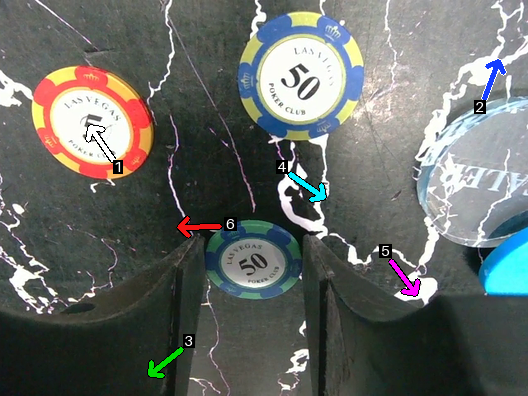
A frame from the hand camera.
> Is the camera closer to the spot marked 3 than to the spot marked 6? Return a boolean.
True
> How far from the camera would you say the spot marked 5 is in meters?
Approximately 0.16 m.
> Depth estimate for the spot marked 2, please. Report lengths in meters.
Approximately 0.11 m.
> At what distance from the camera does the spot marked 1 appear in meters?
Approximately 0.12 m.
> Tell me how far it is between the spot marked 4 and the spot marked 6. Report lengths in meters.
Approximately 0.06 m.
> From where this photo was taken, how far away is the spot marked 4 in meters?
Approximately 0.14 m.
